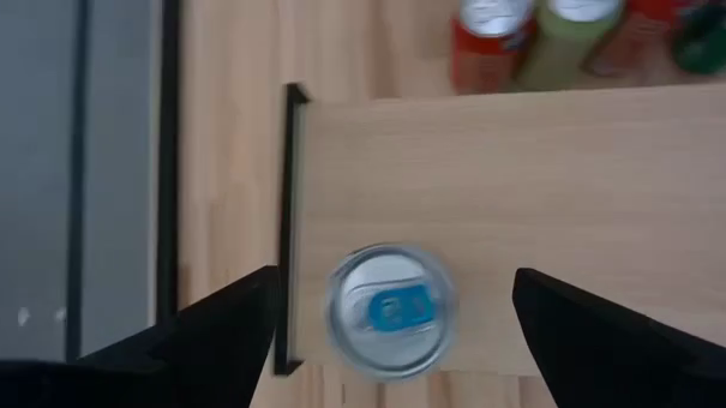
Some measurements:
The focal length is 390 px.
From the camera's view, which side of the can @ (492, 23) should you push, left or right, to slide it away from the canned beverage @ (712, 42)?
right
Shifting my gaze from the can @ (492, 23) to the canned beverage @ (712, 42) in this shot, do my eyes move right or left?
right
